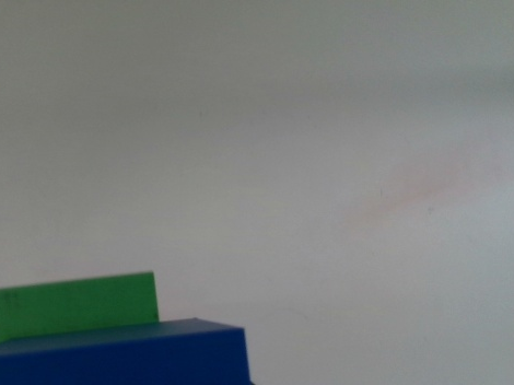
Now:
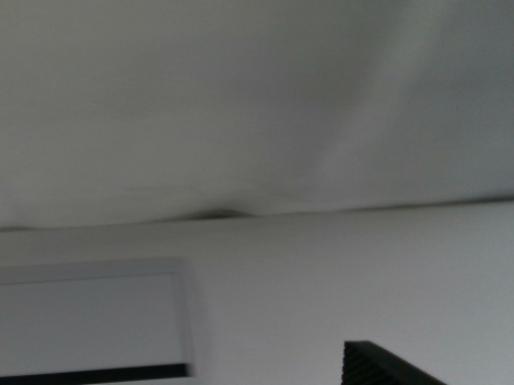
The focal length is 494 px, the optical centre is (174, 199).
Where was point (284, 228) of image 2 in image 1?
out of view
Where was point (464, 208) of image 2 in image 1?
out of view
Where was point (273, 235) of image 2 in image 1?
out of view
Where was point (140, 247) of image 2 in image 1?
out of view
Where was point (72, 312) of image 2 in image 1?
out of view
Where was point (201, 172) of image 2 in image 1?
out of view
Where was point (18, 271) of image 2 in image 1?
out of view
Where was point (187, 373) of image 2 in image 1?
out of view
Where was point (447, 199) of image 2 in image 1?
out of view
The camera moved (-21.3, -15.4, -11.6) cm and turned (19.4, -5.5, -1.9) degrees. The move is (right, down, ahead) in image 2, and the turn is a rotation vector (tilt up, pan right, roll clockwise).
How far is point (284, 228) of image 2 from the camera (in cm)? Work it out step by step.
Same point in image 1: out of view, so can't triangulate
Estimated depth ≈ 46.9 cm
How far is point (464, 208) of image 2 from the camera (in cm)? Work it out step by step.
Same point in image 1: out of view, so can't triangulate
Estimated depth ≈ 46.2 cm
